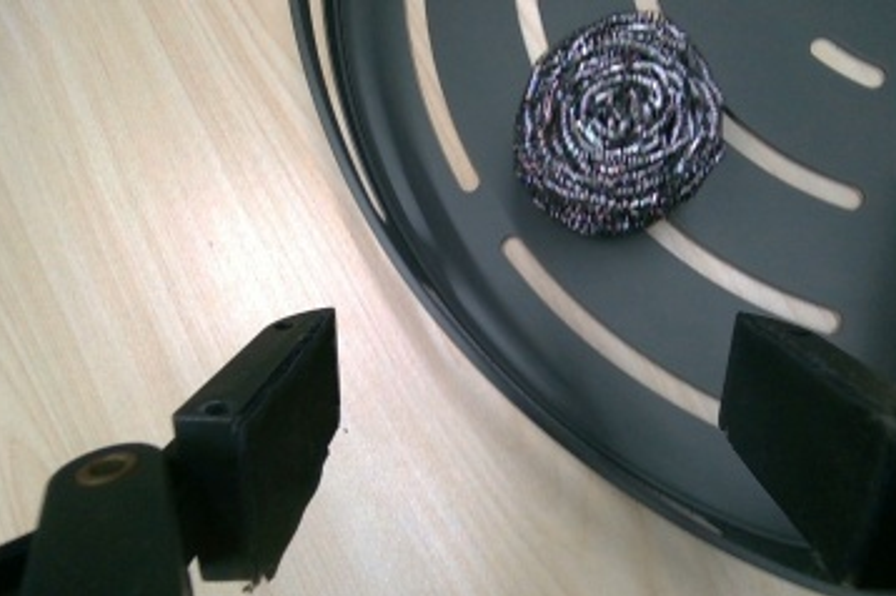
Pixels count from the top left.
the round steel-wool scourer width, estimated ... 2.2 in
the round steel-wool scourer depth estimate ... 5.7 in
